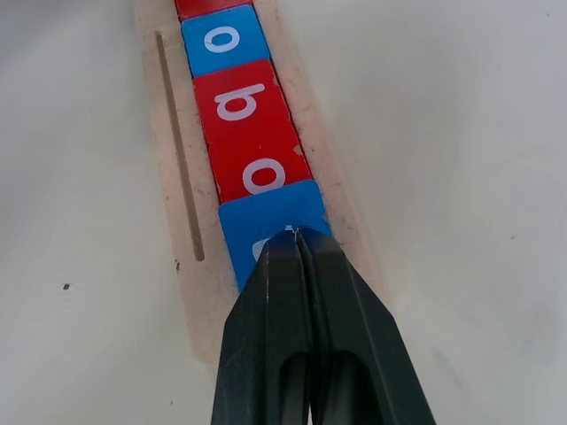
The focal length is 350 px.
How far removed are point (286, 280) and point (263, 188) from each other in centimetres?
4.7

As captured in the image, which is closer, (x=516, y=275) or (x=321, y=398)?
(x=321, y=398)

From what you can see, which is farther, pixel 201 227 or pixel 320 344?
pixel 201 227

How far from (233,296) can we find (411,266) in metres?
0.07

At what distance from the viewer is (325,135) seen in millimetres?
134

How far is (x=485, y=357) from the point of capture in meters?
0.11

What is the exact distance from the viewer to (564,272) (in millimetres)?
121

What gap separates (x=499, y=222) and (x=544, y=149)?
0.04m

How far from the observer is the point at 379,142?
14.0 cm

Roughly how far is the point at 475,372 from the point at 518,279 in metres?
0.04

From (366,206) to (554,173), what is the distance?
74 millimetres

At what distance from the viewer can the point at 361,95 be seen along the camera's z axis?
5.79 inches

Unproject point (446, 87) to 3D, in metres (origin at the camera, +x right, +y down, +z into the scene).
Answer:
(0.073, -0.054, 0.149)

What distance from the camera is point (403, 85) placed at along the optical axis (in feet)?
0.49

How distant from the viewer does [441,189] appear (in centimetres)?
13.4

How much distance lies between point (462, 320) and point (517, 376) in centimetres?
2.2

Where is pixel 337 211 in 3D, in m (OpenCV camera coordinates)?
(0.019, 0.000, 0.114)

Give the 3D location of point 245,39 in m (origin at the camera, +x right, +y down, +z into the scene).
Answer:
(-0.013, -0.072, 0.144)

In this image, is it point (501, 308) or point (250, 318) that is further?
point (501, 308)

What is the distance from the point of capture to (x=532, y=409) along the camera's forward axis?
10.6 cm

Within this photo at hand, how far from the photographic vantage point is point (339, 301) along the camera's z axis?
65 mm
